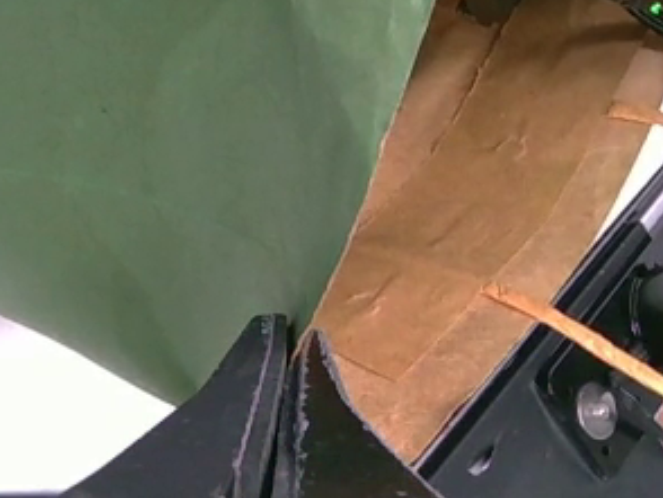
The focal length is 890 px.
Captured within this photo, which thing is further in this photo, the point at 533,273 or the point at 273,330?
the point at 533,273

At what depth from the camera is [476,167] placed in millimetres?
245

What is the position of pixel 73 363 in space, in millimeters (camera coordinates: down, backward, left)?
(43, -332, 97)

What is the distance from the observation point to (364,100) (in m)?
0.11

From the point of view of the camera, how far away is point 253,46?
11.8 cm

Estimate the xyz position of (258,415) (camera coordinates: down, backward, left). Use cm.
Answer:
(1.9, -10.0, 0.8)

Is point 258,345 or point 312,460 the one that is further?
point 258,345

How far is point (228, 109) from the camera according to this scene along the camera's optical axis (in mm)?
126

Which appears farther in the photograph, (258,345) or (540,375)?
(540,375)

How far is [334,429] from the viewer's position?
9.6 centimetres

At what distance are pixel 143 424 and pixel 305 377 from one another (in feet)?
0.80

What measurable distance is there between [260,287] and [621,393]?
0.39m

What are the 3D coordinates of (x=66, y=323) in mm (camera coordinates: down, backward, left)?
(16, -192, 58)

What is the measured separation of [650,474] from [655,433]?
0.02 meters

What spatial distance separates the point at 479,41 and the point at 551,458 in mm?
270

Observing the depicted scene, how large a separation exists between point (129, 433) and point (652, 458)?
0.31 meters

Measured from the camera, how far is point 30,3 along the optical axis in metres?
0.14

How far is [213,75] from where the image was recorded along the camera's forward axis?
125mm

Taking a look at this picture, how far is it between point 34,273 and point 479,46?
145 millimetres

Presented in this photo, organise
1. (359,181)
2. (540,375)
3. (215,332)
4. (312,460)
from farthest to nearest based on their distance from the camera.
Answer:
(540,375), (215,332), (359,181), (312,460)

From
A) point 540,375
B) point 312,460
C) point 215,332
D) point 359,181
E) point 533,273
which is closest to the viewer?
point 312,460

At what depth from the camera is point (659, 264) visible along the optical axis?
523 mm

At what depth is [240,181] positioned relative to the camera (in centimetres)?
13.2
